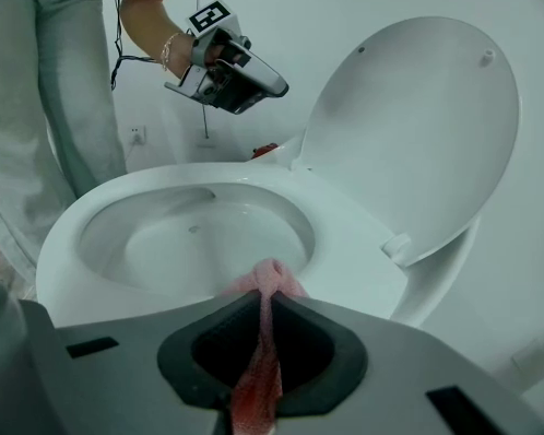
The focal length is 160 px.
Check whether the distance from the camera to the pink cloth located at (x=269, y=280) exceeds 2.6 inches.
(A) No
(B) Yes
(B) Yes
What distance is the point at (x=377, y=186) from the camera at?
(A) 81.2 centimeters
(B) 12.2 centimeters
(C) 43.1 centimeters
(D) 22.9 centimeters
(D) 22.9 centimeters
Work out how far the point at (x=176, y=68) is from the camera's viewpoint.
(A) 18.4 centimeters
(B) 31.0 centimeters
(A) 18.4 centimeters
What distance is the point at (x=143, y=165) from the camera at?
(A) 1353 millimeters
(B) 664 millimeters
(B) 664 millimeters
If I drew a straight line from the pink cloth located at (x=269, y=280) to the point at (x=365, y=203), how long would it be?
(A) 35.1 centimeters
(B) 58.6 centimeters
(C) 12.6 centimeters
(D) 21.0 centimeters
(D) 21.0 centimeters
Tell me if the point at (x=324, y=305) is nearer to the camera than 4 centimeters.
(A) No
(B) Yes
(A) No
